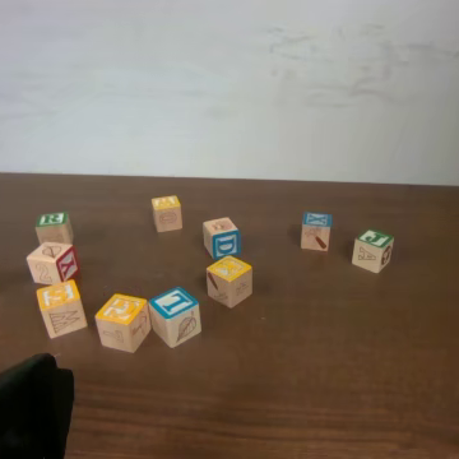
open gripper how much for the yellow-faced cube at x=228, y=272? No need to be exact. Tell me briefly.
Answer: For the yellow-faced cube at x=228, y=272, the width is 41 mm.
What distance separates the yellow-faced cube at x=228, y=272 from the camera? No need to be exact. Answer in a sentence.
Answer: The image puts the yellow-faced cube at x=228, y=272 at a depth of 373 mm.
